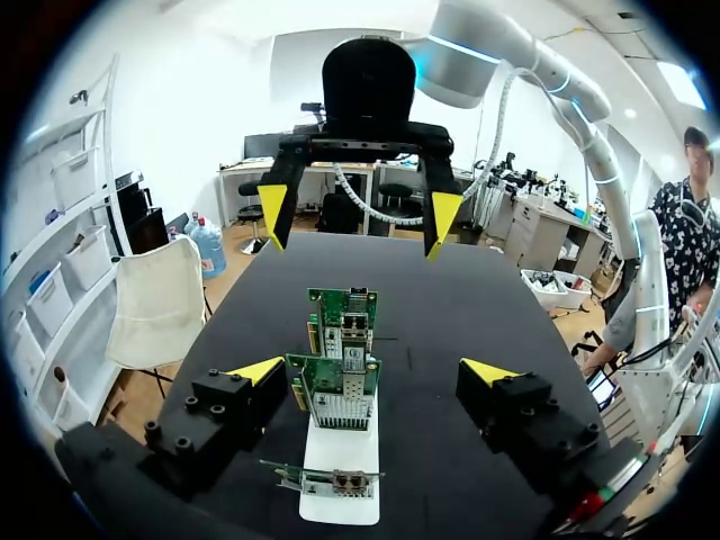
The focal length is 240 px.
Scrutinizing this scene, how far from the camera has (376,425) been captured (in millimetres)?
239

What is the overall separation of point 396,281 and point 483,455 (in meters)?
0.367

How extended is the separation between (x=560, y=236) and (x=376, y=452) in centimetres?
214.5

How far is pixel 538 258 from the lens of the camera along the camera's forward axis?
65.04 inches

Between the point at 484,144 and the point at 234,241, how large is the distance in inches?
124.30

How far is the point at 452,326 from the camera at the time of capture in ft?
1.285

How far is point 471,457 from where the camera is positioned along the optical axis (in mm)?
201

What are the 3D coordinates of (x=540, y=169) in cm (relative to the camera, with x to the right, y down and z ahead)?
(231.3, -144.7, 237.8)

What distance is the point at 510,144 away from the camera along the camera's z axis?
2.304 m

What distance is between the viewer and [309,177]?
2.676 metres

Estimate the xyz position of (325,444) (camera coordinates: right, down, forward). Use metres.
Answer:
(-0.050, 0.189, 0.211)

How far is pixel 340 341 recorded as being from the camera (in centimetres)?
24.3

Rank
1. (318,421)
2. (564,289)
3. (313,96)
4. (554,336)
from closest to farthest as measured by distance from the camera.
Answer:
(318,421) < (554,336) < (564,289) < (313,96)

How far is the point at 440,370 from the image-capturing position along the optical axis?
31.5cm

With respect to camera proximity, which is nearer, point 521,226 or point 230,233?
point 521,226

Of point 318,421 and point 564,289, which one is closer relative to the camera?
point 318,421

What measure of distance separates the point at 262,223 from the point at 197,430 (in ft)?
9.578

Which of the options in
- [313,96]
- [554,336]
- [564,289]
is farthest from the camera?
[313,96]

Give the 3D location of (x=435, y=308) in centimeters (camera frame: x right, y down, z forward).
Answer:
(12.2, 6.3, 43.0)

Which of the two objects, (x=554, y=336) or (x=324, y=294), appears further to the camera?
(x=554, y=336)

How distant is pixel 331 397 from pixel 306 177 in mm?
2931

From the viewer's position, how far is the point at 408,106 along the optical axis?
0.148 metres

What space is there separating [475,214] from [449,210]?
271.0cm
